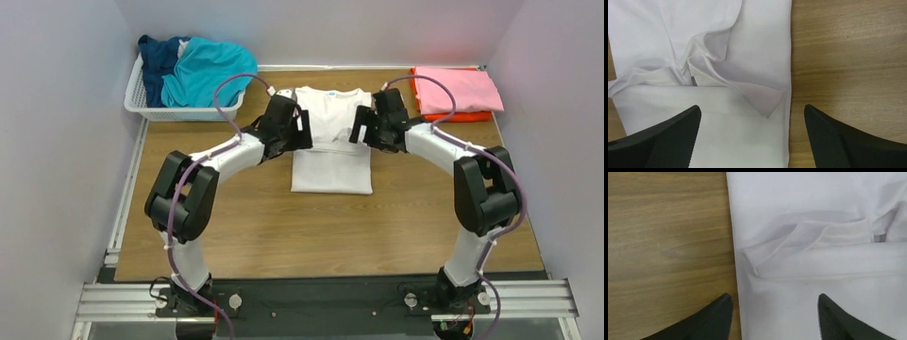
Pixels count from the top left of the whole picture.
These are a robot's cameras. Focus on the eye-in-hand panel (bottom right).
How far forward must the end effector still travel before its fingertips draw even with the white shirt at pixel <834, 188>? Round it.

10 centimetres

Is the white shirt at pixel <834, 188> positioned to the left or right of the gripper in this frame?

right

